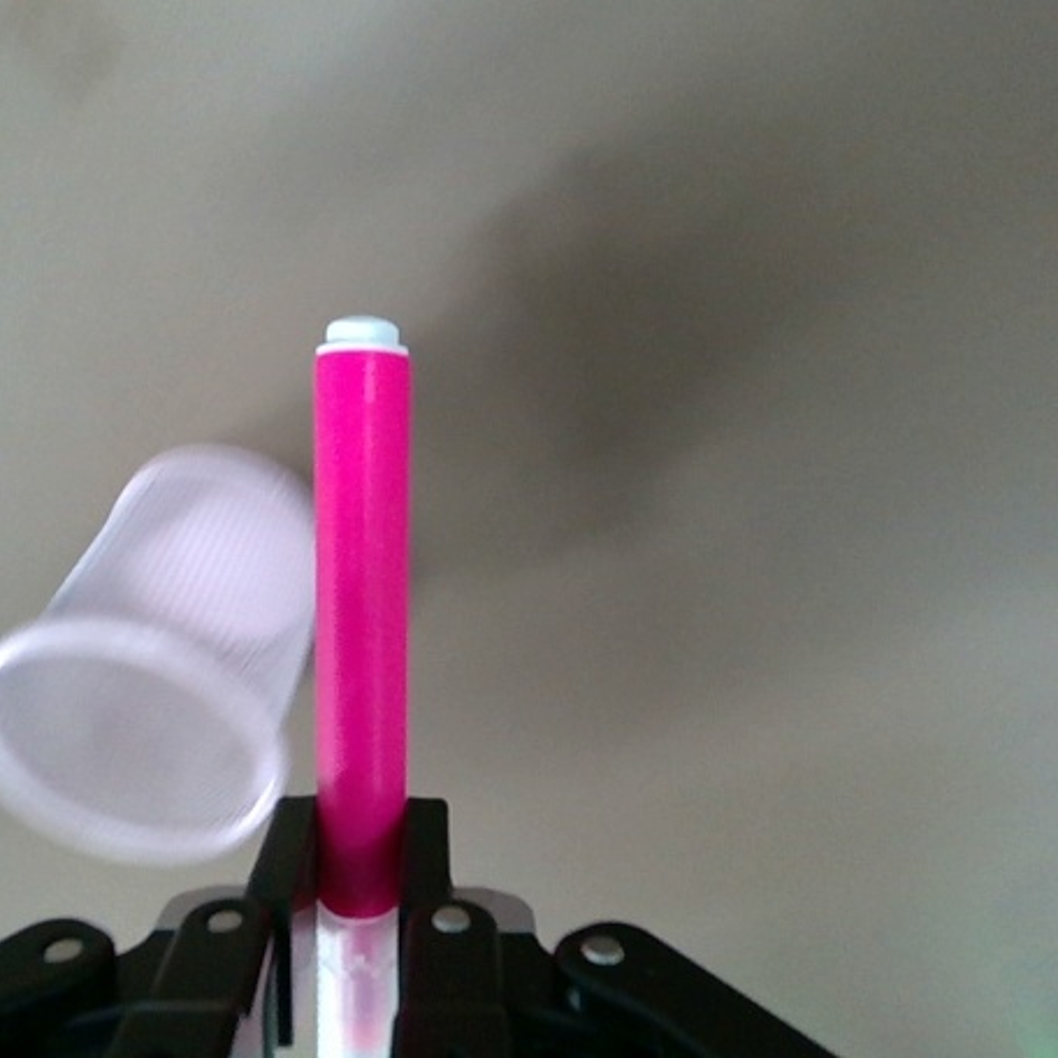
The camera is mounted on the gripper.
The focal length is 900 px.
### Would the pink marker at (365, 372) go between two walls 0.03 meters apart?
yes

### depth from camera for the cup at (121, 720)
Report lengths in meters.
It's 0.298 meters away.

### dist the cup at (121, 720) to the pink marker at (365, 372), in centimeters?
Roughly 21.2 centimeters.

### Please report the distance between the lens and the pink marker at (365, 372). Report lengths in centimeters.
The depth is 12.8 centimeters.

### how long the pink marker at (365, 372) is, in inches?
Roughly 3.7 inches.

